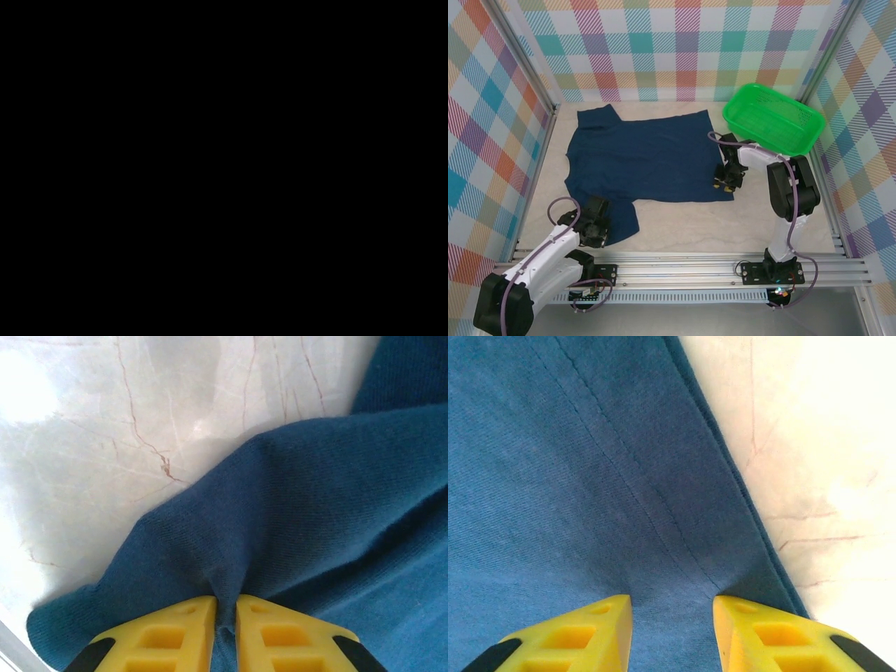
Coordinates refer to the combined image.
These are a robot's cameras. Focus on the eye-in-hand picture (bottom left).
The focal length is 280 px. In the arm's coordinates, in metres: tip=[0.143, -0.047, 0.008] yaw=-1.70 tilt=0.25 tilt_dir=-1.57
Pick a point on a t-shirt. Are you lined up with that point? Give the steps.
T-shirt: at (315, 496)
Spot straight below the gripper: (222, 608)
Offset right in the picture ≈ 0.023 m
Offset up in the picture ≈ 0.042 m
Picture right, in the arm's axes = (cos(yaw), sin(yaw)) = (cos(-1.70), sin(-1.70)) = (-0.129, -0.992)
Picture up, in the arm's axes = (-sin(yaw), cos(yaw)) = (0.992, -0.129)
Move = offset right × picture right + offset up × picture up = 0.023 × (-0.129, -0.992) + 0.042 × (0.992, -0.129) = (0.039, -0.028) m
New position = tip + move = (0.143, -0.047) + (0.039, -0.028) = (0.182, -0.075) m
Length of the move = √(0.039² + (-0.028)²) = 0.048 m
Lined up (within 0.02 m)? 0.048 ≥ 0.02, so no
